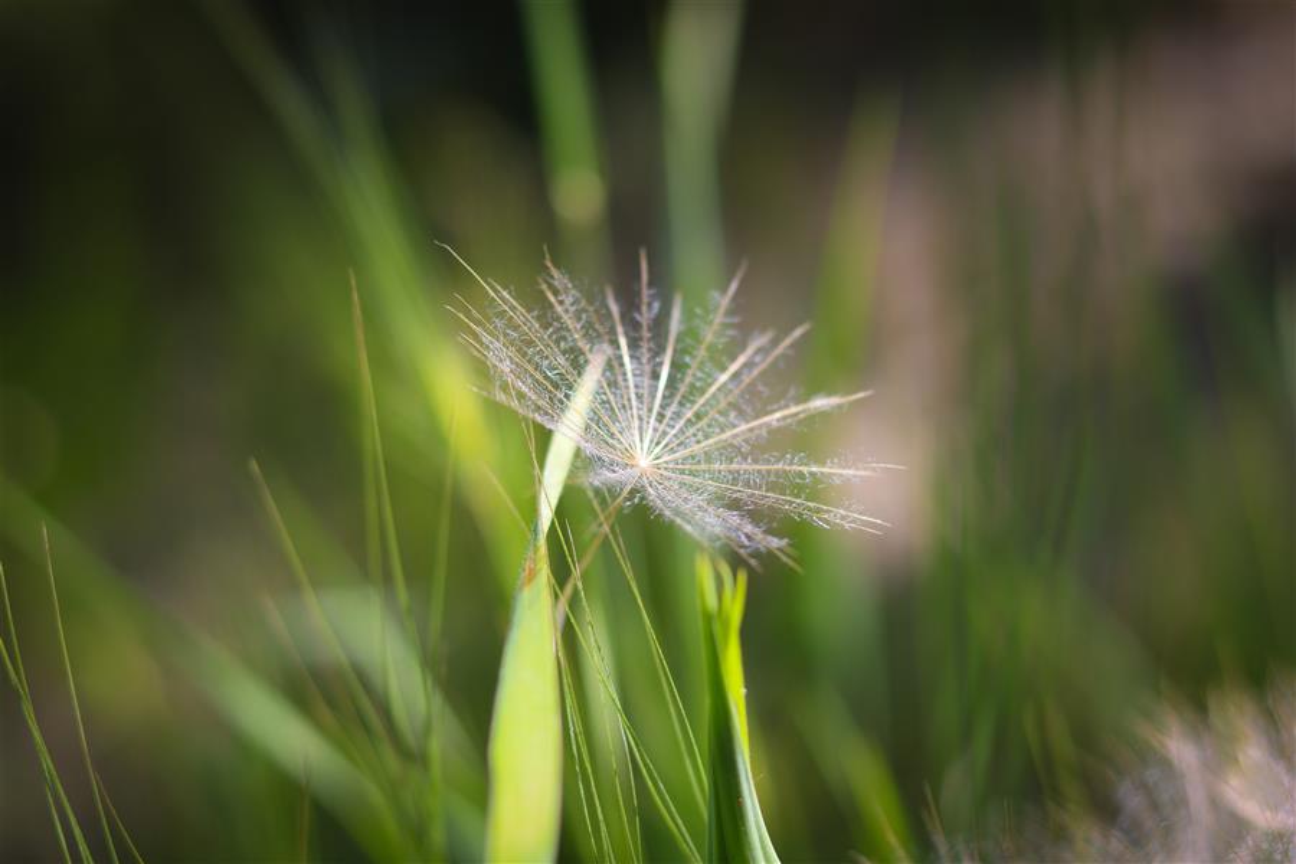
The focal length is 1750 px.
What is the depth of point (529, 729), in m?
0.112
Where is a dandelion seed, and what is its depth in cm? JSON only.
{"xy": [666, 405], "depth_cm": 13.3}
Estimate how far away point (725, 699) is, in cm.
11.5
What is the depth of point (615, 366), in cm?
13.1
